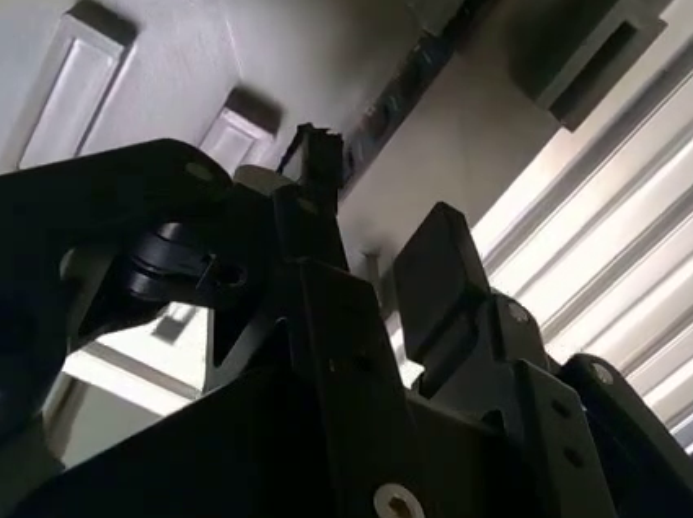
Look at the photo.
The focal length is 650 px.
The spot at [444, 49] and the spot at [87, 496]: which of them is farther from the lens?
1. the spot at [444, 49]
2. the spot at [87, 496]
Answer: 1
How far away from the viewer does the spot at [297, 23] sit?
1. 310 millimetres
2. 549 millimetres
3. 99 millimetres
4. 175 millimetres
Answer: 4
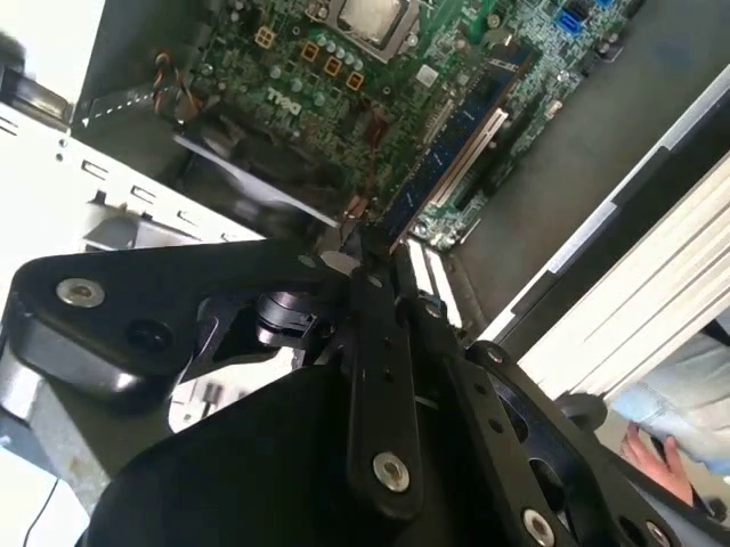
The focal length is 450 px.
The spot at [112, 360] and the spot at [560, 315]: which of them is farther from the lens?
1. the spot at [560, 315]
2. the spot at [112, 360]
Answer: 1
How far away from the viewer does the spot at [262, 153] sit?
1. 111 millimetres
2. 258 millimetres
3. 393 millimetres
4. 170 millimetres
Answer: 2
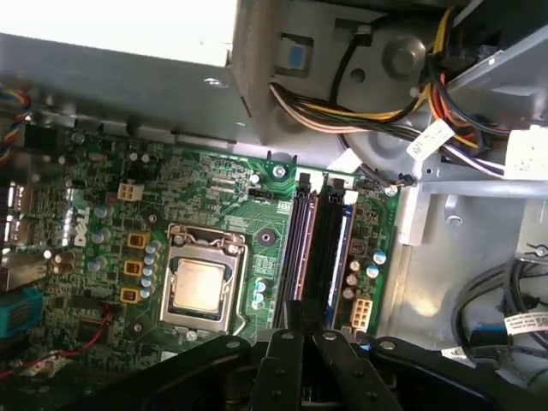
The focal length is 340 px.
The spot at [467, 372] and the spot at [515, 359]: which of them is farther from the lens?
1. the spot at [467, 372]
2. the spot at [515, 359]
Answer: 2
How far away from the viewer does the spot at [457, 342] sit?
1. 1105 millimetres
2. 231 millimetres
3. 505 millimetres
Answer: 2
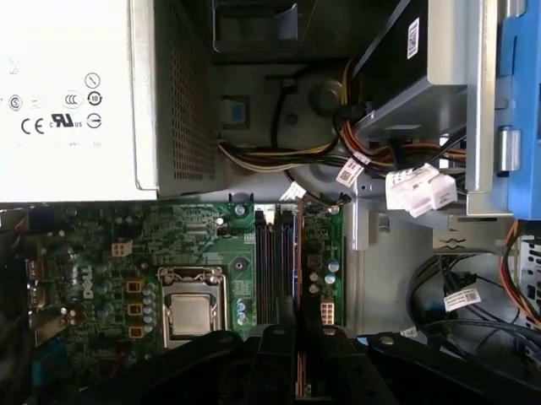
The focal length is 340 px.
The spot at [450, 80] and the spot at [280, 223]: which of them is farther from the lens?
1. the spot at [450, 80]
2. the spot at [280, 223]
Answer: 2
How far away from the viewer does the spot at [50, 302] sit?
1. 267 millimetres
2. 579 millimetres
3. 393 millimetres
4. 181 millimetres
Answer: 1
